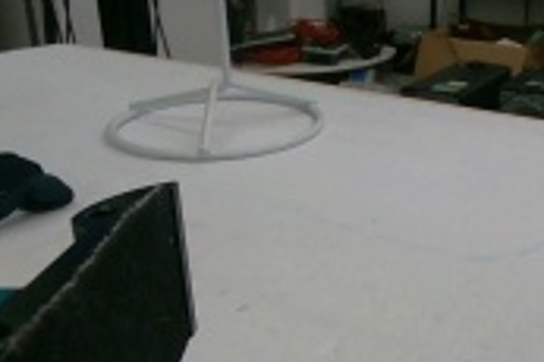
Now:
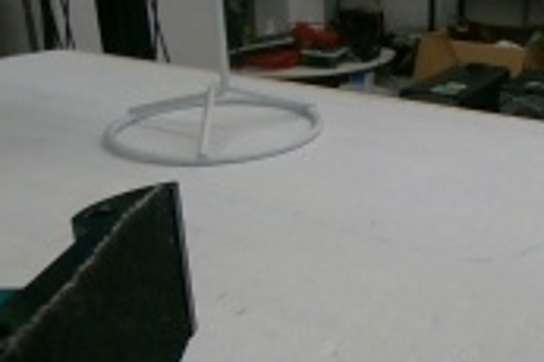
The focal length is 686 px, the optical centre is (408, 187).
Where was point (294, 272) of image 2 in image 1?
[295, 269]
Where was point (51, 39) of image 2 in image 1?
[52, 33]
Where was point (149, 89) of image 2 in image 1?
[150, 85]
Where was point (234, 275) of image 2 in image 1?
[235, 272]
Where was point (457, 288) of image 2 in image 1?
[459, 286]
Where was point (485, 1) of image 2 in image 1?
out of view
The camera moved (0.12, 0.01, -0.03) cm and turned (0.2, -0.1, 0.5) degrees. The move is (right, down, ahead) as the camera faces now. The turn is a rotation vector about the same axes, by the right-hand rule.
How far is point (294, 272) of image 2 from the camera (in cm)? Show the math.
Same point in image 1: (295, 269)
Lens distortion: small
With the camera's turn undone = (295, 269) rotated by (-0.2, 0.1, -0.5) degrees = (297, 272)
Parallax in x = 297 - 294 = 3 px, too small to triangulate
Estimated depth ≈ 27.7 cm
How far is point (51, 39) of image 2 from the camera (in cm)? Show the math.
Same point in image 1: (52, 33)
Lens distortion: small
With the camera's turn undone = (52, 33) rotated by (-0.2, 0.1, -0.5) degrees = (52, 39)
Parallax in x = 52 - 51 = 1 px, too small to triangulate
Estimated depth ≈ 151.1 cm
